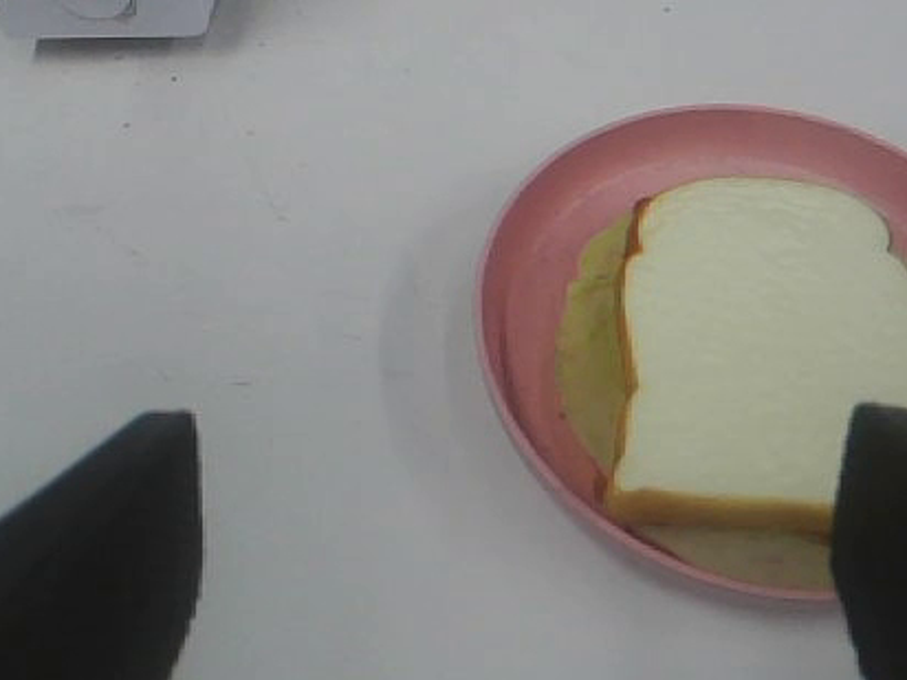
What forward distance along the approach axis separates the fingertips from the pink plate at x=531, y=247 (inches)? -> 11.7 inches.
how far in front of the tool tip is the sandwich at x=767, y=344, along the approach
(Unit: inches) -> 8.6 inches.
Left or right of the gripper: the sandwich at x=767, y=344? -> Right.
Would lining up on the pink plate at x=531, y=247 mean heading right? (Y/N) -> Y.
